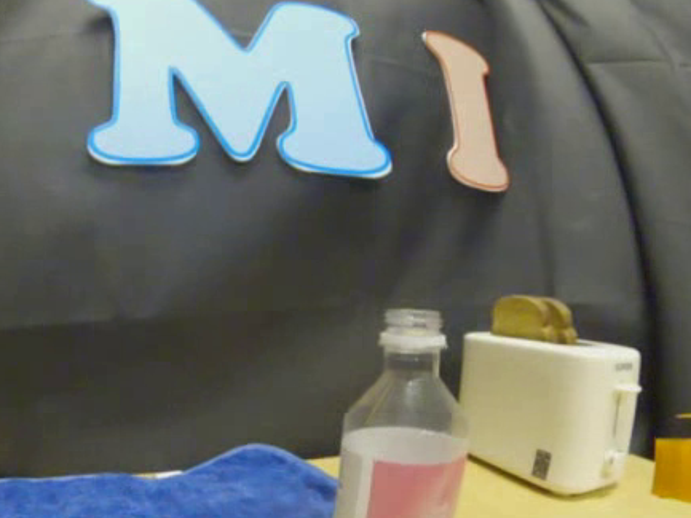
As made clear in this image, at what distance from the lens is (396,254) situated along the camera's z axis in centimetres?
67.0

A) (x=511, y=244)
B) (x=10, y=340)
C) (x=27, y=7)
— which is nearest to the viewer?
(x=10, y=340)

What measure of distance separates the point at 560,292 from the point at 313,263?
0.44 metres

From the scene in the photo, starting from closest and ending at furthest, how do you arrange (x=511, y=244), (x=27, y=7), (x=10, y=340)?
(x=10, y=340) → (x=27, y=7) → (x=511, y=244)

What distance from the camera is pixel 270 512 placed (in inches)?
13.74

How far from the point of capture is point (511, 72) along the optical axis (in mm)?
839

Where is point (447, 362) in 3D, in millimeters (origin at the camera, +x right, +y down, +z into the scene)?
(142, 147, 675)

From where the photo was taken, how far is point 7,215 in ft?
1.48

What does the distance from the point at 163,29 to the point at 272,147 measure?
22.7 centimetres

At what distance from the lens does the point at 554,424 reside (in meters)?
0.47

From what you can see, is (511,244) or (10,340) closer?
(10,340)

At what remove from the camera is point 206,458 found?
536 millimetres

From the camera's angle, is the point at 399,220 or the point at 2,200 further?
the point at 399,220

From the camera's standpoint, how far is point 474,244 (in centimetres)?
72.9

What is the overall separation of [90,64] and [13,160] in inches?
6.63

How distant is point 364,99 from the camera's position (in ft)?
2.24

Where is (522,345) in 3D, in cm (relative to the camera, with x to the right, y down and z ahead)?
(19.4, 8.8, 52.3)

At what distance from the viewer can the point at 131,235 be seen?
51.6 centimetres

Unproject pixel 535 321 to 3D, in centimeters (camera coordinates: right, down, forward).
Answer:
(20.6, 5.9, 52.0)

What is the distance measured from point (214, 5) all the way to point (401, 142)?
32.2cm

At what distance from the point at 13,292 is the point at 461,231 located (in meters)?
0.58

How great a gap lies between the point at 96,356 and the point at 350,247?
1.111 ft

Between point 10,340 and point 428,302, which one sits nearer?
point 10,340
